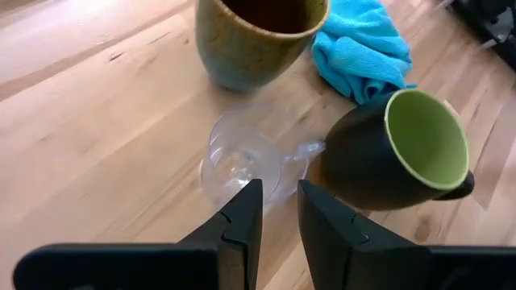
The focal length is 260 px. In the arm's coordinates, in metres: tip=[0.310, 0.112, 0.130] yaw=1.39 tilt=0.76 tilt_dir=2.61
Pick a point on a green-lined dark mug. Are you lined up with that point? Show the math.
Green-lined dark mug: at (395, 158)
Spot straight below the gripper: (222, 220)
Offset right in the picture ≈ 0.108 m
Offset up in the picture ≈ 0.039 m
Picture right, in the arm's axes = (cos(yaw), sin(yaw)) = (cos(1.39), sin(1.39)) = (0.180, 0.984)
Picture up, in the arm's axes = (-sin(yaw), cos(yaw)) = (-0.984, 0.180)
Move = offset right × picture right + offset up × picture up = 0.108 × (0.180, 0.984) + 0.039 × (-0.984, 0.180) = (-0.019, 0.113) m
Target = tip + move = (0.310, 0.112) + (-0.019, 0.113) = (0.291, 0.225) m
Distance to move = √((-0.019)² + 0.113²) = 0.115 m
Lined up (within 0.02 m)? 0.115 ≥ 0.02, so no
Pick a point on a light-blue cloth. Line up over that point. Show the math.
Light-blue cloth: at (360, 49)
Spot straight below the gripper: (222, 220)
Offset right in the picture ≈ 0.145 m
Offset up in the picture ≈ 0.193 m
Picture right, in the arm's axes = (cos(yaw), sin(yaw)) = (cos(1.39), sin(1.39)) = (0.180, 0.984)
Picture up, in the arm's axes = (-sin(yaw), cos(yaw)) = (-0.984, 0.180)
Move = offset right × picture right + offset up × picture up = 0.145 × (0.180, 0.984) + 0.193 × (-0.984, 0.180) = (-0.164, 0.177) m
Target = tip + move = (0.310, 0.112) + (-0.164, 0.177) = (0.146, 0.289) m
Distance to move = √((-0.164)² + 0.177²) = 0.241 m
Lined up to begin with (within 0.02 m)? 0.241 ≥ 0.02, so no
